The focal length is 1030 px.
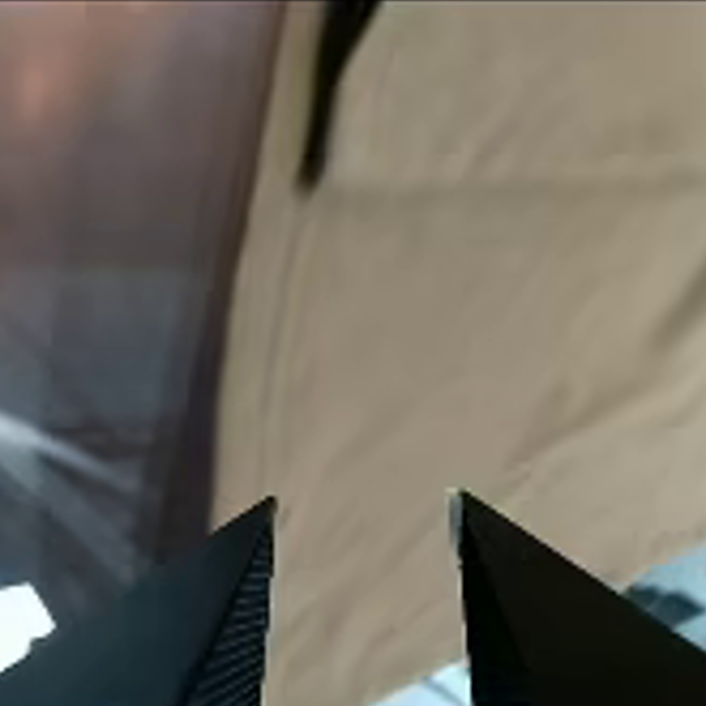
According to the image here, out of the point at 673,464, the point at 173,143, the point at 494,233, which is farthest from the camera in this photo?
the point at 673,464

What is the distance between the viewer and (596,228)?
0.308m

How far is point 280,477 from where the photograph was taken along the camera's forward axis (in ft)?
0.864

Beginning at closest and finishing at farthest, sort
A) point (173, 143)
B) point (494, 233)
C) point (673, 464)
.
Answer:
1. point (173, 143)
2. point (494, 233)
3. point (673, 464)

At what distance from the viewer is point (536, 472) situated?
35.8 centimetres

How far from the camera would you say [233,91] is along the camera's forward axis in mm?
196

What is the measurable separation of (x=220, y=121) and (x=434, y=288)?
89 mm

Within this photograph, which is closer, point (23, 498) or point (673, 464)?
point (23, 498)

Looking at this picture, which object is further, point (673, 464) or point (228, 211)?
point (673, 464)

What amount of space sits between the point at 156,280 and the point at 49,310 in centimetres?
2.3

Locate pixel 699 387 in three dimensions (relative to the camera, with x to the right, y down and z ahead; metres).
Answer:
(0.141, 0.014, 0.417)

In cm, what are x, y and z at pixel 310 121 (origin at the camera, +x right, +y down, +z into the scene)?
(-0.9, -4.7, 21.2)

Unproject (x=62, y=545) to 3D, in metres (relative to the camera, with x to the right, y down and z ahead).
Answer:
(-0.063, 0.042, 0.222)

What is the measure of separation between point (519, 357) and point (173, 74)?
0.530 feet

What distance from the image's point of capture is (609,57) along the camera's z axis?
0.889ft

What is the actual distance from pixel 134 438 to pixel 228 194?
5.7cm

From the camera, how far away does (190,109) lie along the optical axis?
191mm

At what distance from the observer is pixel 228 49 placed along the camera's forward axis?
19.1cm

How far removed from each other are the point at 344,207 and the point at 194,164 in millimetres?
44

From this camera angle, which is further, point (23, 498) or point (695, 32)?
point (695, 32)

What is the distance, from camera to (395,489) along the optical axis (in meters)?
0.305

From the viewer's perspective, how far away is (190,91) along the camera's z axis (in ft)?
0.623

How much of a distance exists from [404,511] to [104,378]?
13.3 cm
